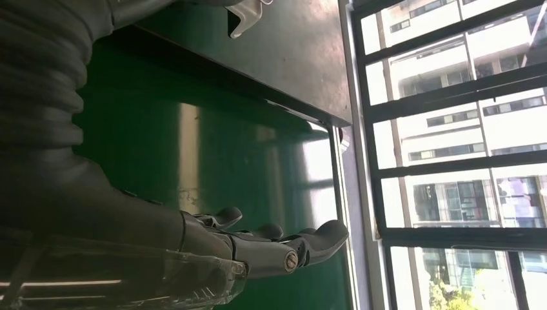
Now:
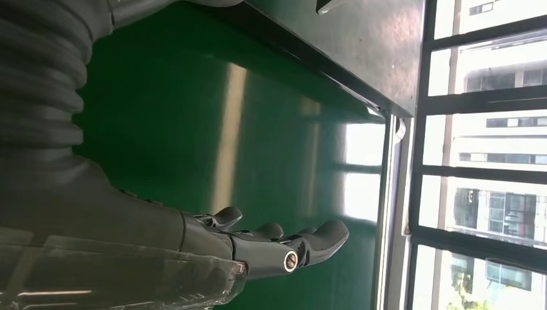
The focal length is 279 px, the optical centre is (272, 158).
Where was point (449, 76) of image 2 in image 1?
[386, 85]
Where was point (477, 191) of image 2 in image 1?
[433, 185]
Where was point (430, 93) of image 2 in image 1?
[372, 103]
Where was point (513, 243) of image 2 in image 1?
[473, 227]
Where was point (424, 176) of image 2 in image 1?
[382, 180]
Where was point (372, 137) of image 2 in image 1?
[318, 150]
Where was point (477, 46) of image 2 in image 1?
[404, 56]
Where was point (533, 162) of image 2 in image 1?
[472, 151]
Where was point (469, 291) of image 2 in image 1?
[447, 282]
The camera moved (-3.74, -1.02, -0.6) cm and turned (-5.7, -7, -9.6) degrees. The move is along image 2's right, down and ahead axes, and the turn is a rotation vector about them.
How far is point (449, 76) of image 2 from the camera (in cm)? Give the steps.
Match in image 1: (386, 85)
Lens distortion: small
Without the rotation = (386, 85) rotated by (5.7, 7, 9.6) degrees = (447, 74)
Shift in x = 447 - 449 = -2 px, too small to triangulate
Estimated depth ≈ 270.7 cm
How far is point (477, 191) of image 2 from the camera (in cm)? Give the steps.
Match in image 1: (433, 185)
Lens distortion: small
Without the rotation = (433, 185) rotated by (5.7, 7, 9.6) degrees = (475, 190)
Shift in x = 475 - 477 = -2 px, too small to triangulate
Estimated depth ≈ 235.4 cm
